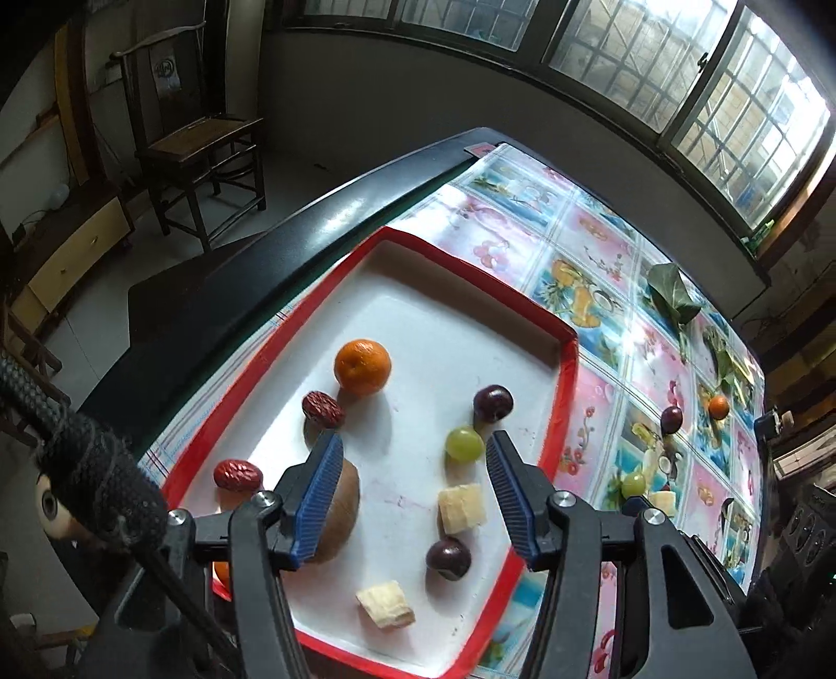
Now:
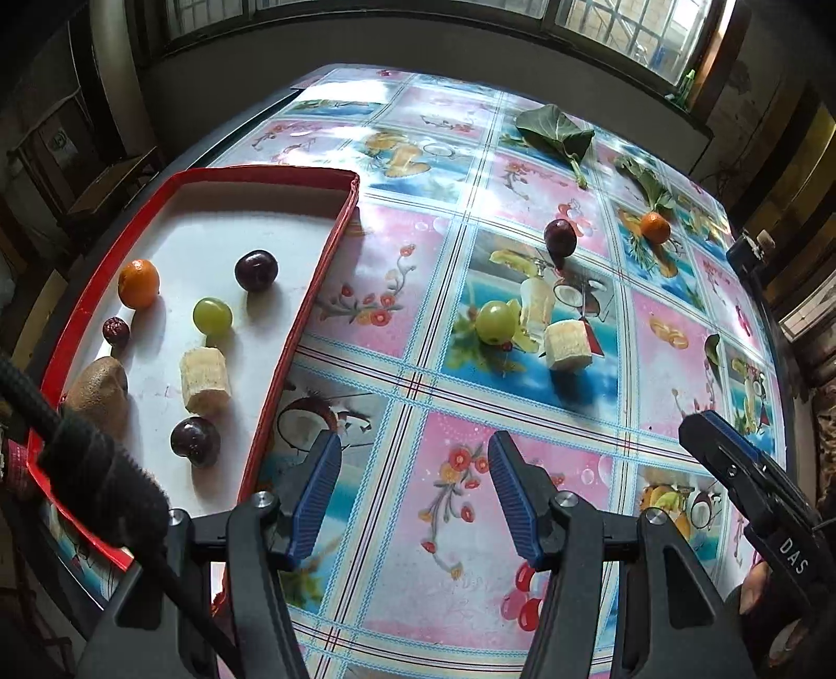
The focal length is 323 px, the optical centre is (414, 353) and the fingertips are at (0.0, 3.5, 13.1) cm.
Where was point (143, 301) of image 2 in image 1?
[367, 391]
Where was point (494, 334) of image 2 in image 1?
[633, 495]
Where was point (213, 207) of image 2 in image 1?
[419, 286]
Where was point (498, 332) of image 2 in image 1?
[635, 495]
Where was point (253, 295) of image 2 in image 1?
[483, 424]
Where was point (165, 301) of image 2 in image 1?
[387, 395]
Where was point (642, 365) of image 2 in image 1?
[687, 515]
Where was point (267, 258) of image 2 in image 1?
[508, 398]
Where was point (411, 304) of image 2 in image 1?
[590, 461]
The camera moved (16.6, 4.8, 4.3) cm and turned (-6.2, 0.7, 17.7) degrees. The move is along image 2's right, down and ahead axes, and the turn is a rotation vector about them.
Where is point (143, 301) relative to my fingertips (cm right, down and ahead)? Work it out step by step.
Same point in image 1: (367, 391)
Lens distortion: too large to triangulate
Depth by eye ≈ 16.5 cm
Right of the camera ≈ -19.1 cm
Down from the camera ≈ -3.7 cm
Offset = (right, down, depth) - fingertips = (-19.1, -3.7, 16.5) - (0.0, 3.5, 13.1) = (-19.1, -7.2, 3.4) cm
Between the fingers? no
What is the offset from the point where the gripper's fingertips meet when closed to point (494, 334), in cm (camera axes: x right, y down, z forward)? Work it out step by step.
Same point in image 1: (633, 495)
Lens distortion: too large to triangulate
Depth by eye ≈ 18.0 cm
Right of the camera = (x - centre x) * depth / focal length = (494 - 414) * 18.0 / 323 = 4.5 cm
Down from the camera = (y - centre y) * depth / focal length = (334 - 353) * 18.0 / 323 = -1.1 cm
Offset = (right, down, depth) - fingertips = (4.5, -1.1, 18.0) - (0.0, 3.5, 13.1) = (4.5, -4.6, 4.9) cm
Between the fingers? no
